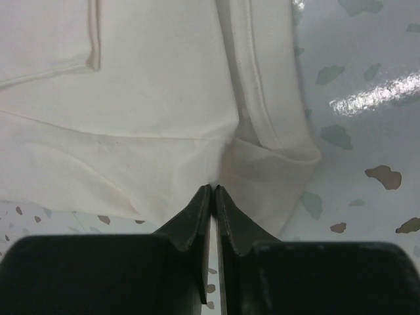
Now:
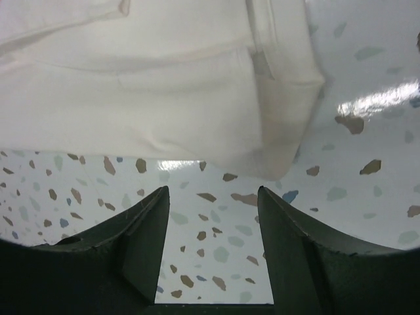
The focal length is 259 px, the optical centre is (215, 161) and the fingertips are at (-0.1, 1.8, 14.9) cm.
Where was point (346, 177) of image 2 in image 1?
[379, 235]
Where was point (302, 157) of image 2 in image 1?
[325, 213]
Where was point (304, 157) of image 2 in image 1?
[328, 213]
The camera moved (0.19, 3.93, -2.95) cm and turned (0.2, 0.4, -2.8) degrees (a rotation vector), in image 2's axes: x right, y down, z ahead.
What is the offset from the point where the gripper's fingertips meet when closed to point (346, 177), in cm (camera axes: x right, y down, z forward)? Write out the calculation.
Match in image 1: (379, 235)
Lens distortion: small
With the camera's turn undone = (379, 235) rotated by (-0.2, -0.4, 2.8) degrees = (373, 244)
Disparity in y = 244 − 177 = 67 px
Pixels from centre = 244 − 161 = 83 px
Depth = (focal length × move down − pixels from centre × move ahead) ÷ disparity = (259 × 3.93 − 83 × (-2.95)) ÷ 67 = (1017.87 − (-244.85)) ÷ 67 = 1262.72 ÷ 67 = 18.8 cm
Right of the camera = (x − centre x) × depth ÷ focal length = (346 − 215) × 18.8 ÷ 259 = 9.5 cm
Down from the camera = (y − centre y) × depth ÷ focal length = (177 − 161) × 18.8 ÷ 259 = 1.2 cm
Offset = (right, down, depth) − fingertips = (9.5, 1.2, 18.8) − (-0.1, 1.8, 14.9) = (9.6, -0.6, 3.9) cm
Would closing now pinch that exact spot? no
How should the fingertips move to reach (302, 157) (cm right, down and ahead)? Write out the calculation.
Match in image 1: (325, 213)
Lens distortion: small
With the camera's turn undone = (325, 213) rotated by (-0.2, -0.4, 2.8) degrees = (320, 219)
Disparity in y = 219 − 157 = 62 px
Pixels from centre = 219 − 161 = 58 px
Depth = (focal length × move down − pixels from centre × move ahead) ÷ disparity = (259 × 3.93 − 58 × (-2.95)) ÷ 62 = (1017.87 − (-171.1)) ÷ 62 = 1188.97 ÷ 62 = 19.2 cm
Right of the camera = (x − centre x) × depth ÷ focal length = (302 − 215) × 19.2 ÷ 259 = 6.4 cm
Down from the camera = (y − centre y) × depth ÷ focal length = (157 − 161) × 19.2 ÷ 259 = -0.3 cm
Offset = (right, down, depth) − fingertips = (6.4, -0.3, 19.2) − (-0.1, 1.8, 14.9) = (6.5, -2.1, 4.3) cm
Would closing now pinch that exact spot? no
